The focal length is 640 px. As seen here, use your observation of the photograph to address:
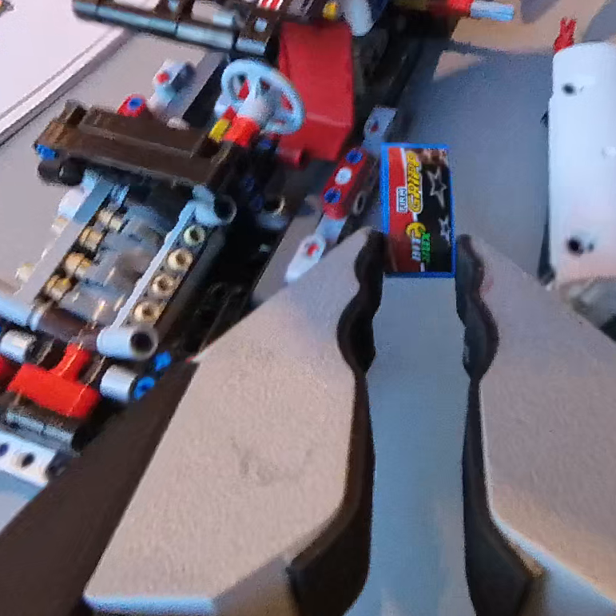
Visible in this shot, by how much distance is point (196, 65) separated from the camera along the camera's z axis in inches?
9.67

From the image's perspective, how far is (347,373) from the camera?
9.4cm

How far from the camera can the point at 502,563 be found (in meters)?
0.068

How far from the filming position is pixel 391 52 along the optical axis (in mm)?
228

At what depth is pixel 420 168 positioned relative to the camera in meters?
0.147

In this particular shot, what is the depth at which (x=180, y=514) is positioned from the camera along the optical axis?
7.7cm

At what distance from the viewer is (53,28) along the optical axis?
285 millimetres

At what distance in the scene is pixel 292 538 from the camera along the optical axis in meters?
0.071
